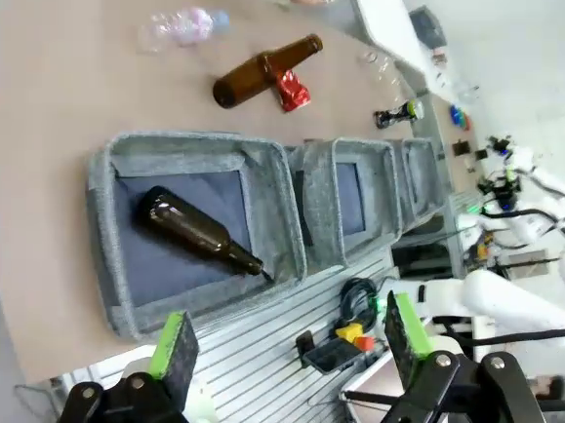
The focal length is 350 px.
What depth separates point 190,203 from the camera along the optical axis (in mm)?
473

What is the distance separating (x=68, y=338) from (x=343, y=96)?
2.547 feet

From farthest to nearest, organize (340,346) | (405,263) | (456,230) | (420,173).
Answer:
(405,263) → (456,230) → (420,173) → (340,346)

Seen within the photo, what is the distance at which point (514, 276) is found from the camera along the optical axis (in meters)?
2.506

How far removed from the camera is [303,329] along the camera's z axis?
0.817m

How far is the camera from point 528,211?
0.952 meters

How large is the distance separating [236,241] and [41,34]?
15.96 inches

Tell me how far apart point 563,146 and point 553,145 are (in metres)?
0.098

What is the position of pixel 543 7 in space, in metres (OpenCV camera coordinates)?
(2.161, -1.699, 1.984)

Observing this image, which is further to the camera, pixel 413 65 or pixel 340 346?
pixel 413 65

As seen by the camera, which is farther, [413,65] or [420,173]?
[413,65]

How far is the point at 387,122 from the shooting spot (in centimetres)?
93.3

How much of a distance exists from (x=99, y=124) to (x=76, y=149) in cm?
4.6

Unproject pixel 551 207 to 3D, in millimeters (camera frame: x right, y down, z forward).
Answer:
(898, -19, 940)

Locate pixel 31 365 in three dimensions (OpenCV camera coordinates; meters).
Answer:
(-0.269, 0.164, 0.287)

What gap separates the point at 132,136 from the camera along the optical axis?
0.334 meters

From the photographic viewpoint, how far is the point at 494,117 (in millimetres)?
2779

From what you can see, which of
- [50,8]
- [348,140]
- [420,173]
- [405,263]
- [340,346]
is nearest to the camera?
[50,8]

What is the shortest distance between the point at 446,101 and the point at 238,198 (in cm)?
205.9

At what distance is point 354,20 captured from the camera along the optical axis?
113.8 cm

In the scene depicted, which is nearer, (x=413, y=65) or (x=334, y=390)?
(x=334, y=390)

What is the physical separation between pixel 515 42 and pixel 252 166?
3147mm

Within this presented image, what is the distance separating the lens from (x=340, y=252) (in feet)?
1.857
